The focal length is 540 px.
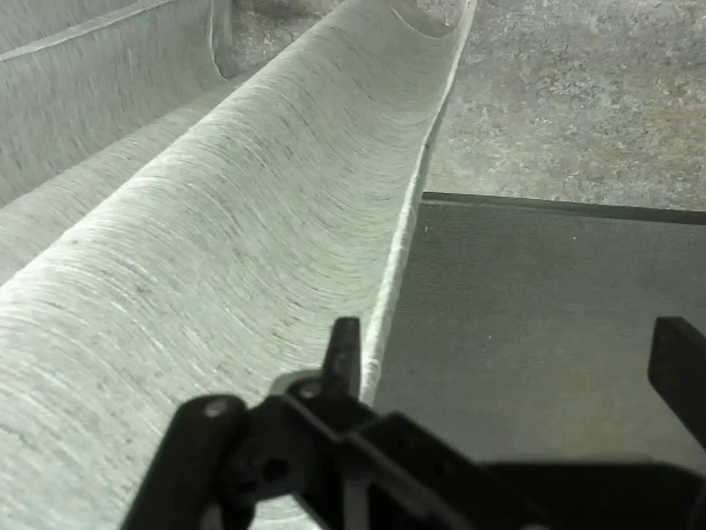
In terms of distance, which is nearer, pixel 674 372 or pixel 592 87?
pixel 674 372

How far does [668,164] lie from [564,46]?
1.319ft

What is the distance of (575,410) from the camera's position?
188.6cm

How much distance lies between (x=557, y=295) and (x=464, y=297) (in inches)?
10.99

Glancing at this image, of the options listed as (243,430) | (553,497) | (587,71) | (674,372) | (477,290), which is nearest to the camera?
(553,497)

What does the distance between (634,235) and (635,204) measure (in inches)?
4.01

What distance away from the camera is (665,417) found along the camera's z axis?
1.799 m

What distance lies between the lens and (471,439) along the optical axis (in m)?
2.105

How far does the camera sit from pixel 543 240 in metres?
1.465

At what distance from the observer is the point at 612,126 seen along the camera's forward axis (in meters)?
1.230

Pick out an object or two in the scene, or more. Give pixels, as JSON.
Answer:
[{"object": "curtain", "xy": [243, 191]}]

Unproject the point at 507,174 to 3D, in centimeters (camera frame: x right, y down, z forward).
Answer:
(39.6, -23.3, 135.7)

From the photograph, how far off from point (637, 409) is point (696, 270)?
625 mm

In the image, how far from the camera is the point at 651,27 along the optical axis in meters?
1.088

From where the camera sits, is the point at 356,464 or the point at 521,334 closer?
the point at 356,464

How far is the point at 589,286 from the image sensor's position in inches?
60.38

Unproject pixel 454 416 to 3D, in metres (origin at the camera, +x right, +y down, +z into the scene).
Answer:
(0.386, 0.576, 2.029)

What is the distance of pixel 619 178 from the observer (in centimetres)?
130.9
